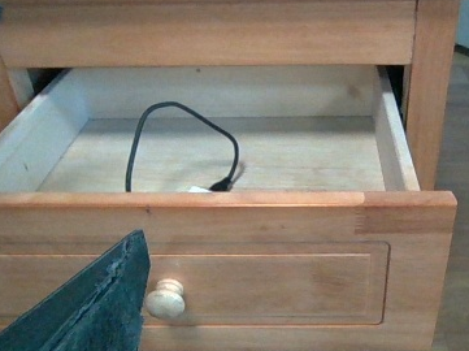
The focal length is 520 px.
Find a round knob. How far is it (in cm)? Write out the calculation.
Pixel: (165, 302)
Endpoints: (165, 280), (165, 319)
Size in the image = 319 - 280 = 39 px
Physical size ~ 2.4 cm
Depth = focal length * physical size / size in the image = 520 * 2.4 / 39 = 32.0 cm
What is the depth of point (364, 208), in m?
0.309
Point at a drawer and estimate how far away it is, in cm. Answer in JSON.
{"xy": [321, 254], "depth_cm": 32.8}
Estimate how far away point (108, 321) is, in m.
0.085
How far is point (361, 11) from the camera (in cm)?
44.1
